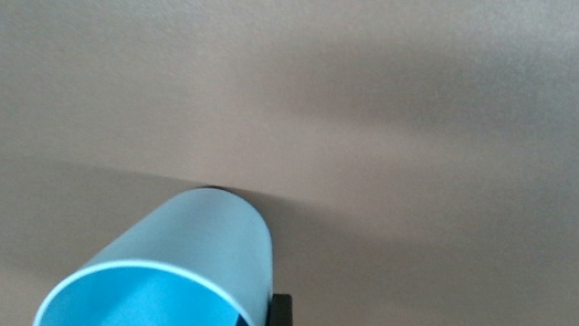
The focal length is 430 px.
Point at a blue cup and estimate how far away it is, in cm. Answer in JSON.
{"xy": [172, 284], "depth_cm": 20.3}
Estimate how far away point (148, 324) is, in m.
0.181
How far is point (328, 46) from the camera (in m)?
0.176
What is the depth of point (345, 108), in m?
0.184
